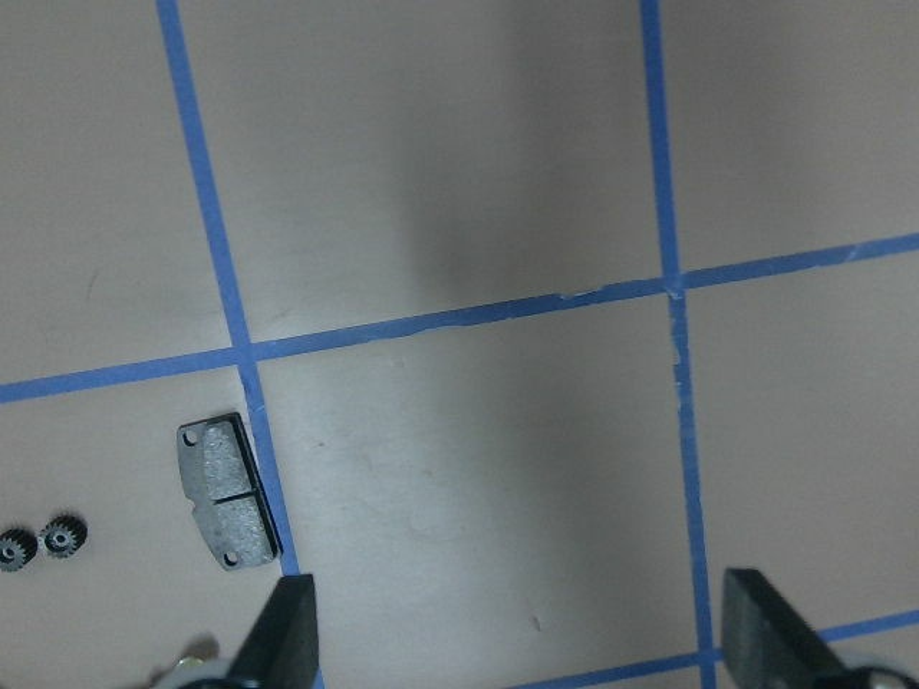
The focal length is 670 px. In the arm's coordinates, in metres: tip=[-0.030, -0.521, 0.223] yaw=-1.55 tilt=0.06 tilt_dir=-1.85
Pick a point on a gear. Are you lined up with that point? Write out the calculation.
Gear: pixel (17, 544)
Where the gripper would land: (466, 398)
Offset right in the picture ≈ -0.251 m
Offset up in the picture ≈ -0.075 m
Picture right, in the arm's axes = (cos(yaw), sin(yaw)) = (cos(-1.55), sin(-1.55)) = (0.021, -1.000)
Picture up, in the arm's axes = (-sin(yaw), cos(yaw)) = (1.000, 0.021)
Move = offset right × picture right + offset up × picture up = -0.251 × (0.021, -1.000) + (-0.075) × (1.000, 0.021) = (-0.080, 0.249) m
New position = tip + move = (-0.030, -0.521) + (-0.080, 0.249) = (-0.110, -0.272) m
Length of the move = √((-0.080)² + 0.249²) = 0.262 m
Lined up (within 0.02 m)? 0.262 ≥ 0.02, so no
